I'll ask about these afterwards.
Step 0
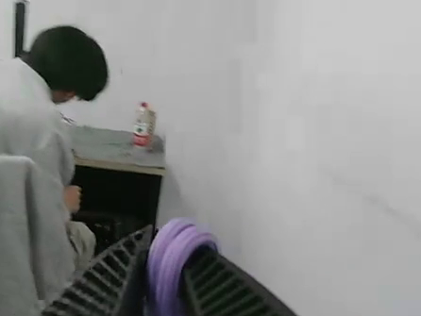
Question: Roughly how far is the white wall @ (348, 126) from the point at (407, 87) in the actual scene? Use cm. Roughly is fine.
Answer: About 16 cm apart.

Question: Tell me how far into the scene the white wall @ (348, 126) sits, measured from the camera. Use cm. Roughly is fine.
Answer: Somewhere near 84 cm.

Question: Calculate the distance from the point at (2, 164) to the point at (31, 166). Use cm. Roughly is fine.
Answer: That's roughly 5 cm.

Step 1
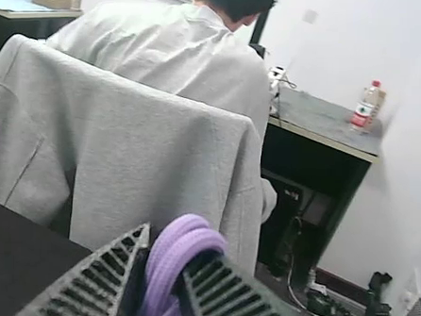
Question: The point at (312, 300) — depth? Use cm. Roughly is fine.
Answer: It's roughly 187 cm from the lens.

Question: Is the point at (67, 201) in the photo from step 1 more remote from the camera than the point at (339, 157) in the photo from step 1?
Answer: no

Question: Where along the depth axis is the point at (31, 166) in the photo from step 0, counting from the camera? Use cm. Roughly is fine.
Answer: I'd estimate 74 cm.

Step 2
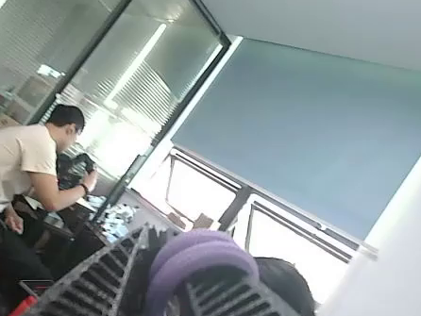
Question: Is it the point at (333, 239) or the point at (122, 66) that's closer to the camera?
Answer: Should be the point at (333, 239).

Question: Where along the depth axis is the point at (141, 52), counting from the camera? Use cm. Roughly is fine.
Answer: The depth is 313 cm.

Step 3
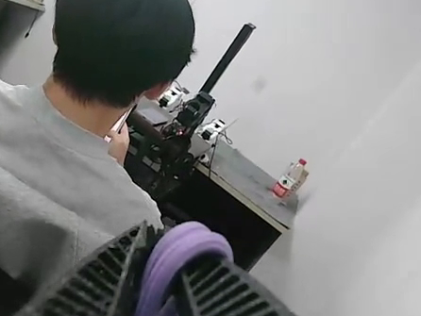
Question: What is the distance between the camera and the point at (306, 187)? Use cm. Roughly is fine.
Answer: The point at (306, 187) sits about 234 cm away.

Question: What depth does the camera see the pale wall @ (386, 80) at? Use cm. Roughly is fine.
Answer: The pale wall @ (386, 80) sits about 213 cm away.

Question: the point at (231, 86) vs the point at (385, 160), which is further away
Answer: The point at (231, 86) is the more distant one.

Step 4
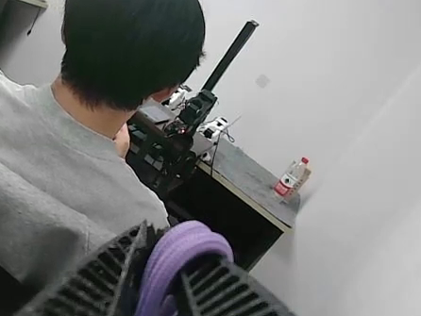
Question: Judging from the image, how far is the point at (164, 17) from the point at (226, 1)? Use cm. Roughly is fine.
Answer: Roughly 182 cm.

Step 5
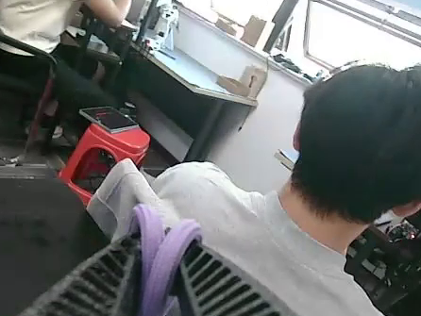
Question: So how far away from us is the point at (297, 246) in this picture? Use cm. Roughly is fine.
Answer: Estimated at 56 cm.

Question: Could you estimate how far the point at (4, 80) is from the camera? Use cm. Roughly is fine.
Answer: 197 cm, roughly.

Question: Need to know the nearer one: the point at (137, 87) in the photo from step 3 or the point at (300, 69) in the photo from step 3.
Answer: The point at (137, 87) in the photo from step 3.

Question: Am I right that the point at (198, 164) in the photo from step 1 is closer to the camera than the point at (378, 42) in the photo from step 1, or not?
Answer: yes

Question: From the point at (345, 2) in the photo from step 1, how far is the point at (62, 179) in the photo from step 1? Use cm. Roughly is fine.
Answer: ~163 cm

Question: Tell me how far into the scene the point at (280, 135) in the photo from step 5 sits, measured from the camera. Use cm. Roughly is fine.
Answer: The camera is 269 cm from the point at (280, 135) in the photo from step 5.

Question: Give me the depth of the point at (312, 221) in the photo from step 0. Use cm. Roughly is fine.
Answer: It's about 95 cm away.

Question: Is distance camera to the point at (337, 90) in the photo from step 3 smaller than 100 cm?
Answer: no

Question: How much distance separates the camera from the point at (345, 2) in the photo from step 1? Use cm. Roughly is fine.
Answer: 198 cm or so.

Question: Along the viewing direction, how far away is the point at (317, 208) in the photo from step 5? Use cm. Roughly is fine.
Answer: Depth: 55 cm.

